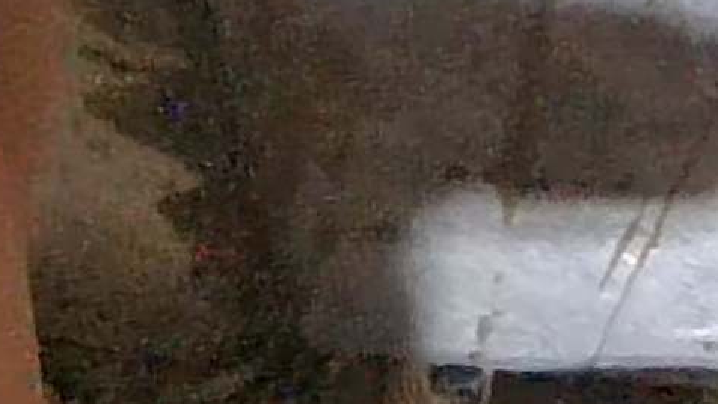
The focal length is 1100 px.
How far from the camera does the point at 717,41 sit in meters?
0.451

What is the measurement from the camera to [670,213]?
23.69 inches

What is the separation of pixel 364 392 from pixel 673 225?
0.344 m

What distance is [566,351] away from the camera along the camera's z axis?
81.8 cm

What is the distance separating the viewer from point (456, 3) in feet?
1.534

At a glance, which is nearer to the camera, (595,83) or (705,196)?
(595,83)

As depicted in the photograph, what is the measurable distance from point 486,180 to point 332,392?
33.9cm

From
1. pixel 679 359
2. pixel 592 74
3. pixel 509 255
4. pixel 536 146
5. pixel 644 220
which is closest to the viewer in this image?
pixel 592 74

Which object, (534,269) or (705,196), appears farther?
(534,269)

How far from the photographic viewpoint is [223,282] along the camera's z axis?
0.854 m

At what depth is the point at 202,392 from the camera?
2.817 ft

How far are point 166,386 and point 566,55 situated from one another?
486 mm

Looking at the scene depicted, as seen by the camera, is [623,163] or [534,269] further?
[534,269]

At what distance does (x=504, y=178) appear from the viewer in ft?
1.925

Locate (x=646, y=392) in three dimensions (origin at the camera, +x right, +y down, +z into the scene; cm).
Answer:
(24.3, 16.2, 90.9)

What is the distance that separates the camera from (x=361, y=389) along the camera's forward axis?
2.866ft

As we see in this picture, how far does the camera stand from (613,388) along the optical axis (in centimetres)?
90.3

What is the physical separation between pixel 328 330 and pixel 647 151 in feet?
1.288

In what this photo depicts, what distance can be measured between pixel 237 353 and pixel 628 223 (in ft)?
1.197

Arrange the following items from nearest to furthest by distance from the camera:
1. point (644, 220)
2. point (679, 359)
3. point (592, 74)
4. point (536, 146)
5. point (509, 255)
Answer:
point (592, 74) < point (536, 146) < point (644, 220) < point (509, 255) < point (679, 359)

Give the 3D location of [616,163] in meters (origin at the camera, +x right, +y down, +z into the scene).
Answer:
(0.133, -0.020, 0.558)

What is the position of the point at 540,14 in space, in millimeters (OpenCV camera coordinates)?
(76, -79, 456)

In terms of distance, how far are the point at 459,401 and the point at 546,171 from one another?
351 millimetres
